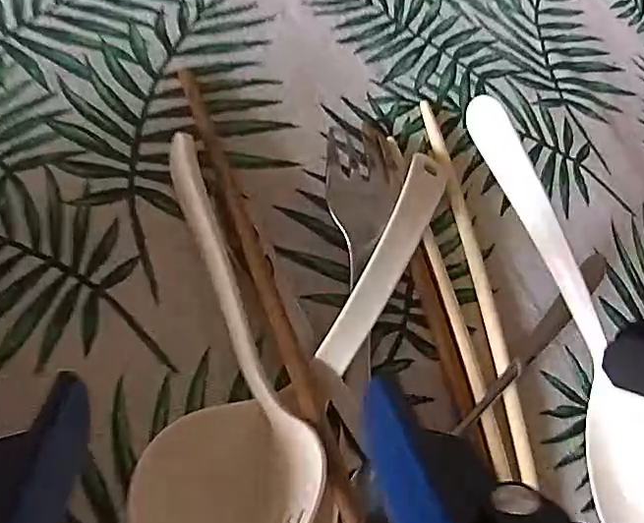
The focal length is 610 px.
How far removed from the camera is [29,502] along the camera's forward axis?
0.252ft

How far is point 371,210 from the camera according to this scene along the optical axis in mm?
215

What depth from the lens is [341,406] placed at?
168 mm

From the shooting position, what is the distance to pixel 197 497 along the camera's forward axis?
13.8 cm

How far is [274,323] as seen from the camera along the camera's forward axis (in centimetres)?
18.0

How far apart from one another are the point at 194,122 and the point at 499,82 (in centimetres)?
14.5

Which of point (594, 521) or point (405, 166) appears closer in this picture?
point (594, 521)

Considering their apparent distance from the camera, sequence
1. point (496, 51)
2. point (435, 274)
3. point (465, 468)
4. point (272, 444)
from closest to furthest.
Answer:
point (465, 468) < point (272, 444) < point (435, 274) < point (496, 51)

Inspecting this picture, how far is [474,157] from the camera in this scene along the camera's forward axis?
24.0 centimetres

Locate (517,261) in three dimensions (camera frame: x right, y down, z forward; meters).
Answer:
(0.074, 0.000, 0.221)

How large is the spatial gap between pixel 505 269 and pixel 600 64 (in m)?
0.161

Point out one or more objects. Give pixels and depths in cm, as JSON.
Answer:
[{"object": "cream fork", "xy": [234, 317], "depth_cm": 17.9}, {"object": "metal fork", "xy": [352, 171], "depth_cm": 22.2}, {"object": "cream soup spoon", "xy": [200, 516], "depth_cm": 13.5}, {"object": "brown chopstick", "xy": [249, 252], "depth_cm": 19.4}, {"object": "white spoon", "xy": [631, 456], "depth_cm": 16.9}]

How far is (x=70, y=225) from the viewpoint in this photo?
18.7 cm

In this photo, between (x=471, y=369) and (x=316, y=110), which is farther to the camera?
(x=316, y=110)

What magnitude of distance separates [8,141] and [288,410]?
0.140 meters

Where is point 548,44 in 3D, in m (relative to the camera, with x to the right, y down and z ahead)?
(0.124, -0.112, 0.293)

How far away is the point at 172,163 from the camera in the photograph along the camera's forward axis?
0.202 m

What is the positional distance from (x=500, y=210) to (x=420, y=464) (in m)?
0.155
